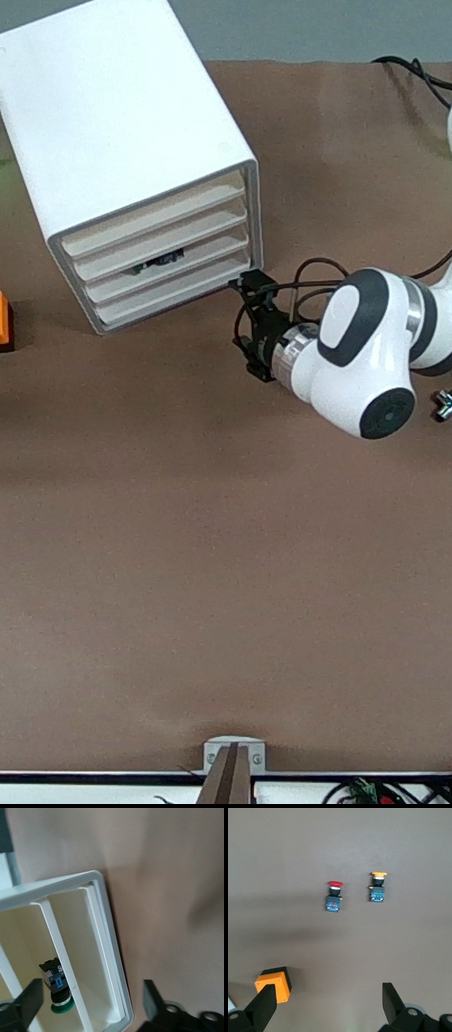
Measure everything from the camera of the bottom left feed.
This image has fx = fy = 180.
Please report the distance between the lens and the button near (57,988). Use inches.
about 10.1 inches
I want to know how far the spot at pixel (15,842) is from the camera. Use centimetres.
about 53.2 centimetres
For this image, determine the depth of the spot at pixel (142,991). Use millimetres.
about 286 millimetres
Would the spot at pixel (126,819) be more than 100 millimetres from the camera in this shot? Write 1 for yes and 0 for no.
1
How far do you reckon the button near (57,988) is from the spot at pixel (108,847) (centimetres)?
about 20.8 centimetres
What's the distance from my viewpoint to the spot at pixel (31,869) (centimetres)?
about 50.2 centimetres
